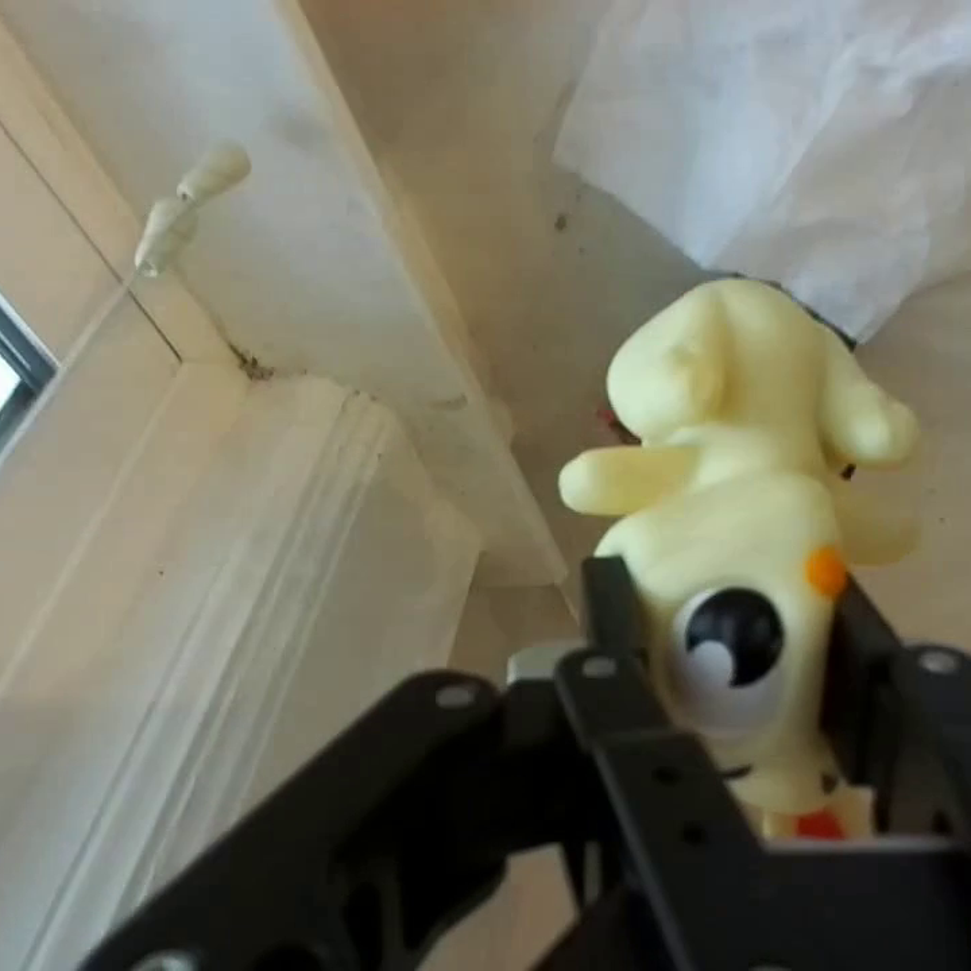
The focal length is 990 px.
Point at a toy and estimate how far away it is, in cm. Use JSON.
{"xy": [757, 413], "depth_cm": 16.7}
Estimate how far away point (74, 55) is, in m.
0.282
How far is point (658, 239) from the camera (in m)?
0.372
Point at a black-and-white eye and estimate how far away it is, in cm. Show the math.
Position in the image: (727, 629)
Edge pixels: (725, 588), (725, 732)
Apparent span = 732 - 588 = 144 px
Physical span ~ 2.2 cm
Depth = focal length * physical span / apparent span = 990 * 2.2 / 144 = 15.1 cm
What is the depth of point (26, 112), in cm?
28.5
